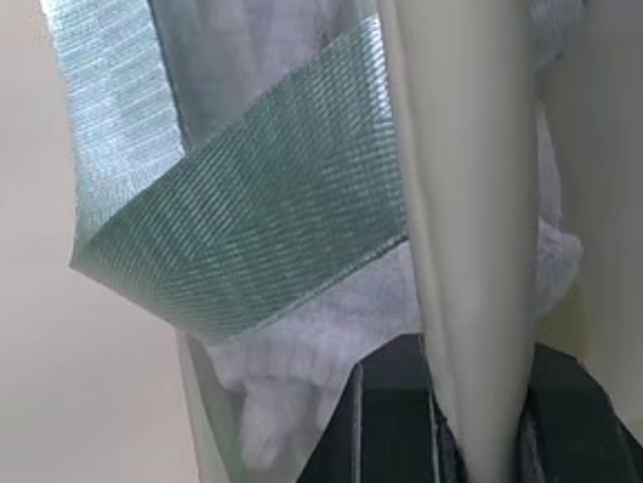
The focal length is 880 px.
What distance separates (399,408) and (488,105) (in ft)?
0.085

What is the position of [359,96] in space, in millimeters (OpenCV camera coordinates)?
(4, -14, 84)

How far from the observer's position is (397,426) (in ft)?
0.223

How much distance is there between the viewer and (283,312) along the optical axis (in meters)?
0.123

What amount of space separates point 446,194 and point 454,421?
1.8cm

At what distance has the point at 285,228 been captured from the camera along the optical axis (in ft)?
0.354

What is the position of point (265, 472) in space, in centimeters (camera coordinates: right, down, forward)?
(-0.9, 3.9, 14.6)

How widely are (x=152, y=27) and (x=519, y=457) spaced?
0.339 ft

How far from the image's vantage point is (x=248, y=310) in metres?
0.123

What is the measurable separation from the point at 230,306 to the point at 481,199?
0.059 meters

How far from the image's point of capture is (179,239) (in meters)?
0.115

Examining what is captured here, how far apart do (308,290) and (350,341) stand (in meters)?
0.012

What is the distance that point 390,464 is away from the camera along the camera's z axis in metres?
0.065

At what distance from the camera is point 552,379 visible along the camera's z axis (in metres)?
0.072

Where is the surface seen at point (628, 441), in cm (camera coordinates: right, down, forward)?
(2.4, 1.6, 6.6)

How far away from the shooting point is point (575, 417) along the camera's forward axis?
0.068 meters

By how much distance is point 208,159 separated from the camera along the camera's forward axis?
10.4 cm
